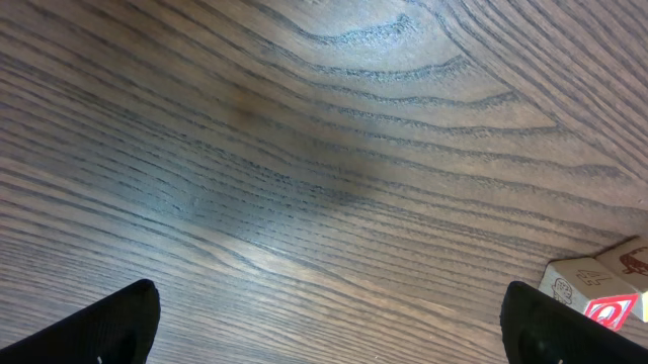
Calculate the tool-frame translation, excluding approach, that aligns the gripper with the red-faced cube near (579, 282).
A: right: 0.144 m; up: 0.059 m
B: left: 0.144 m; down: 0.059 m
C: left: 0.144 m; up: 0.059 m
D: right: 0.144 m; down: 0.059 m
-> D
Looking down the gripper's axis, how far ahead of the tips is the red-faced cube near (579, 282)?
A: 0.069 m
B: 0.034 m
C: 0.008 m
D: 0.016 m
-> A
